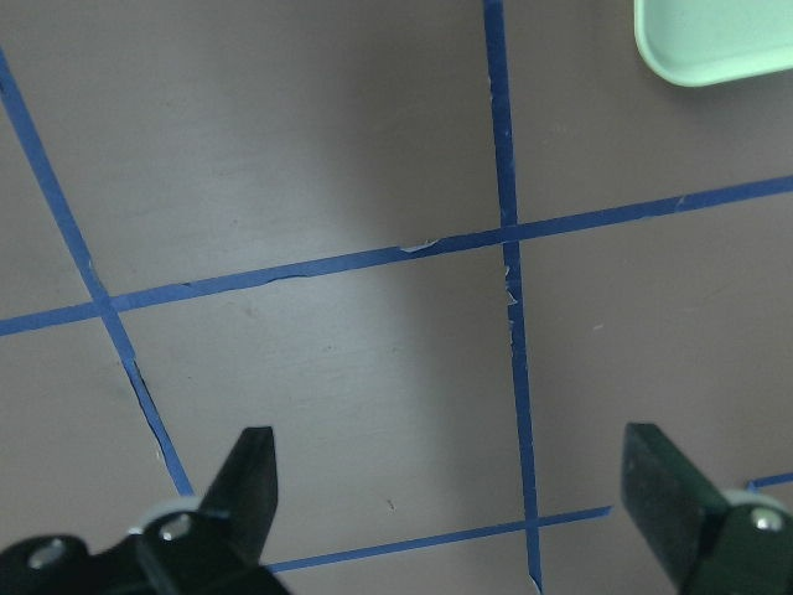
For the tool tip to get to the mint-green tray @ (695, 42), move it 13.3 cm to the right, 13.7 cm up and 17.3 cm forward.
